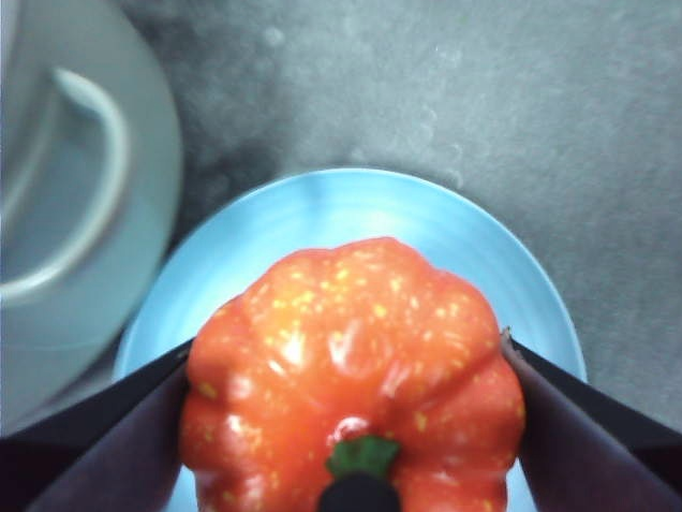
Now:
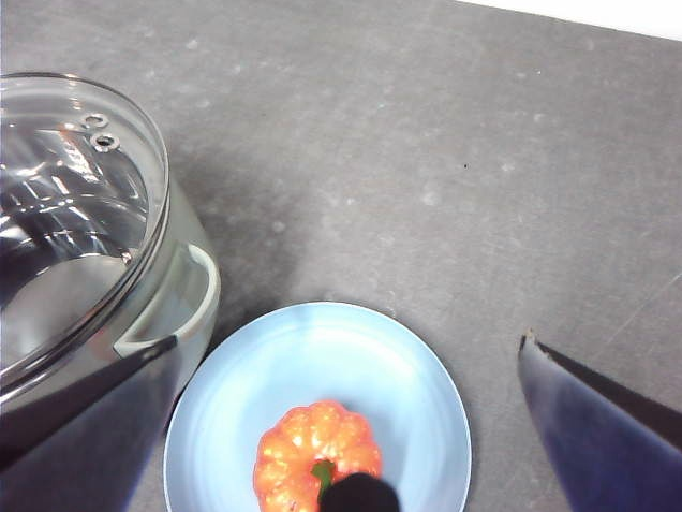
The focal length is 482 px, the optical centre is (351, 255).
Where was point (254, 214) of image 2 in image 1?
[235, 16]
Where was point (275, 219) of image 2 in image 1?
[268, 24]
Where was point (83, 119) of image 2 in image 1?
out of view
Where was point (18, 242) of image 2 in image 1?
out of view
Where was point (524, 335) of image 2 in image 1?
[675, 216]
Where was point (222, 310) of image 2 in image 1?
[194, 177]
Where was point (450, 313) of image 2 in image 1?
[552, 180]
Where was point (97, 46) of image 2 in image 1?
out of view
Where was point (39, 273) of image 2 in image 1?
out of view
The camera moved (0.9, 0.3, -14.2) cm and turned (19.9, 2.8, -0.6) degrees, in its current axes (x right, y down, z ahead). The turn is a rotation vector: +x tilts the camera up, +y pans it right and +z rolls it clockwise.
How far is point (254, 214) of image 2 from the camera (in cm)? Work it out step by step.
Match in image 1: (235, 16)
Lens distortion: small
With the camera's turn undone = (235, 16) rotated by (-19.9, -2.8, 0.6) degrees = (224, 198)
Shift in x = 224 - 254 = -30 px
Pixels from centre = 224 - 351 = -127 px
Depth = (focal length * move right - pixels from centre * move ahead) / shift = (482 * 0.9 - (-127) * (-14.2)) / (-30) = (433.8 - 1803.4) / (-30) = -1369.6 / (-30) = 45.7 cm
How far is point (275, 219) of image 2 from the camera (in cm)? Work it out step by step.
Match in image 1: (268, 24)
Lens distortion: small
With the camera's turn undone = (268, 24) rotated by (-19.9, -2.8, 0.6) degrees = (254, 205)
Shift in x = 254 - 275 = -21 px
Pixels from centre = 254 - 351 = -97 px
Depth = (focal length * move right - pixels from centre * move ahead) / shift = (482 * 0.9 - (-97) * (-14.2)) / (-21) = (433.8 - 1377.4) / (-21) = -943.6 / (-21) = 44.9 cm
